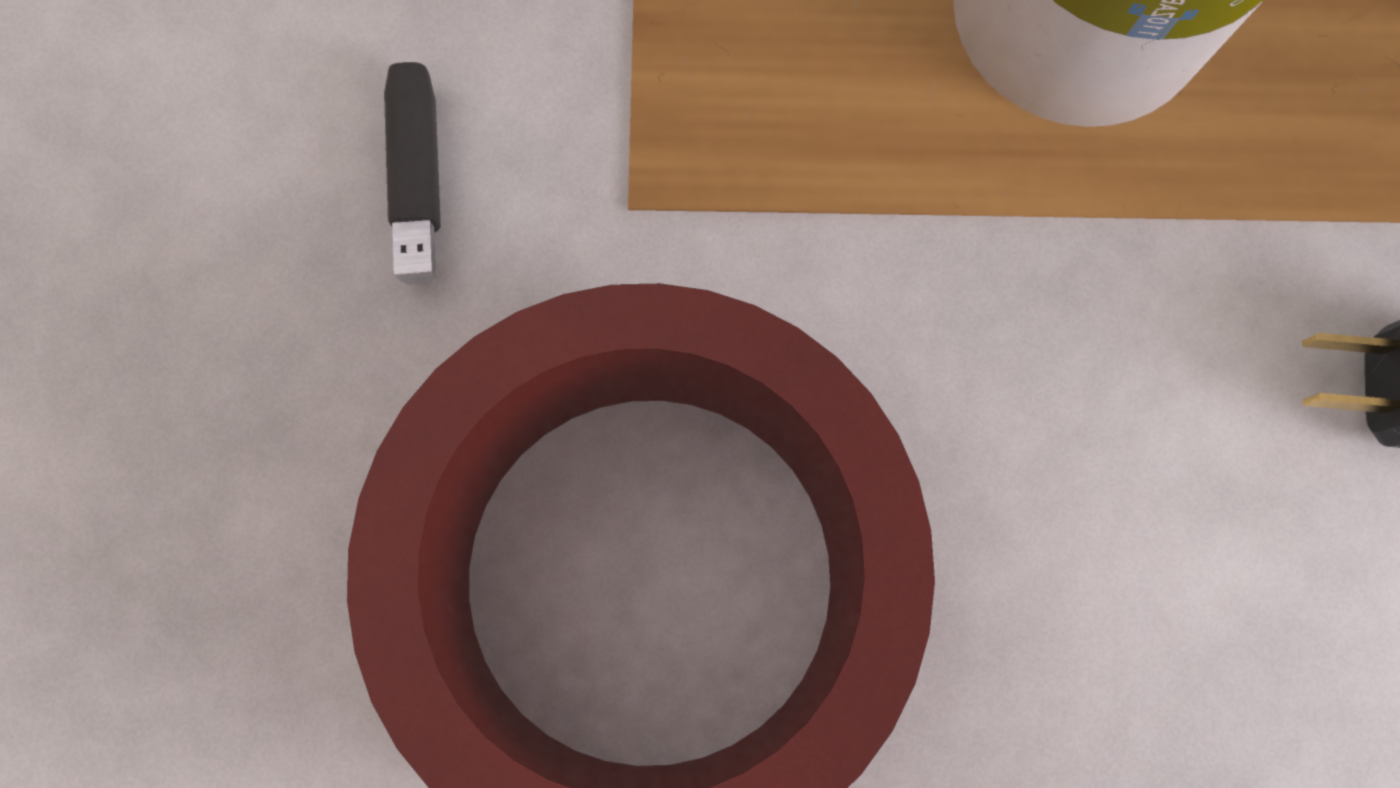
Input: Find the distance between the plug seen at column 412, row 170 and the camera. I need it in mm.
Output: 250 millimeters
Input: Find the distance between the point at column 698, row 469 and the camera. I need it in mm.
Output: 250 millimeters
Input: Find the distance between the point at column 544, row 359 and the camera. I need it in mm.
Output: 205 millimeters
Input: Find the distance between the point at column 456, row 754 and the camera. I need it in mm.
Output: 191 millimeters
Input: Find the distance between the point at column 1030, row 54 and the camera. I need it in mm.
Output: 246 millimeters
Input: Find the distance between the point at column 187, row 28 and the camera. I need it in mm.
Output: 268 millimeters
